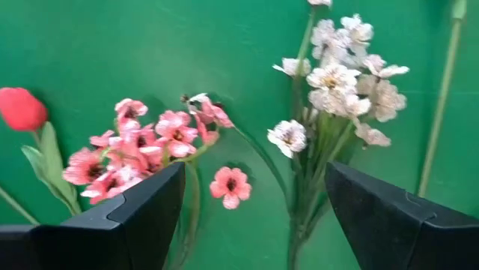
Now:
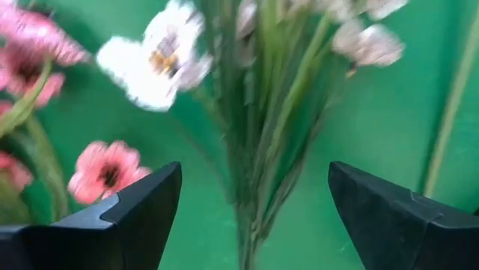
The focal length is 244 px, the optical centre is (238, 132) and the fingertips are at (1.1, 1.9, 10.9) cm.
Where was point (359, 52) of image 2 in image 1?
[369, 138]
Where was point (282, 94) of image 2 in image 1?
[327, 154]
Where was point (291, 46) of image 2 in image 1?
[334, 134]
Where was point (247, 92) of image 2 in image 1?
[309, 151]
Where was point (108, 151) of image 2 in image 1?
[232, 172]
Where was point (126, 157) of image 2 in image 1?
[240, 176]
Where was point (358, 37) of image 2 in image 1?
[367, 132]
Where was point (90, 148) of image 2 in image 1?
[223, 169]
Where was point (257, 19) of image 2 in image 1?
[317, 116]
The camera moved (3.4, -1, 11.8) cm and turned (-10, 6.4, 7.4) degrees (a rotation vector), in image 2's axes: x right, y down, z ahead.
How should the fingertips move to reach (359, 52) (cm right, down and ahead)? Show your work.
Same point in image 1: (369, 138)
Lens distortion: small
With the camera's turn undone = (369, 138) rotated by (10, -6.4, -7.4) degrees = (335, 81)
Disparity in y = 81 - 52 = 29 px
Pixels from centre = 81 - 132 = -51 px
Depth = (focal length × move down - pixels from centre × move ahead) / disparity = (244 × (-1) - (-51) × 11.8) / 29 = (-244 - (-601.8)) / 29 = 357.8 / 29 = 12.3 cm
Right of the camera = (x - centre x) × depth / focal length = (359 - 238) × 12.3 / 244 = 6.1 cm
Down from the camera = (y - centre y) × depth / focal length = (52 - 132) × 12.3 / 244 = -4.0 cm
Offset = (right, down, depth) - fingertips = (6.1, -4.0, 12.3) - (1.1, 1.9, 10.9) = (5.0, -5.9, 1.4) cm
Between the fingers? no
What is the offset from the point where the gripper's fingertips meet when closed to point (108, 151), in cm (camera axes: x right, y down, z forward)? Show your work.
Same point in image 1: (232, 172)
Lens distortion: small
With the camera's turn undone = (232, 172) rotated by (10, -6.4, -7.4) degrees = (207, 131)
Disparity in x = 207 - 108 = 99 px
Pixels from centre = 207 - 238 = -31 px
Depth = (focal length × move right - pixels from centre × move ahead) / disparity = (244 × 3.4 - (-31) × 11.8) / 99 = (829.6 - (-365.8)) / 99 = 1195.4 / 99 = 12.1 cm
Right of the camera = (x - centre x) × depth / focal length = (108 - 238) × 12.1 / 244 = -6.4 cm
Down from the camera = (y - centre y) × depth / focal length = (151 - 132) × 12.1 / 244 = 0.9 cm
Offset = (right, down, depth) - fingertips = (-6.4, 0.9, 12.1) - (1.1, 1.9, 10.9) = (-7.5, -1.0, 1.2) cm
Between the fingers? no
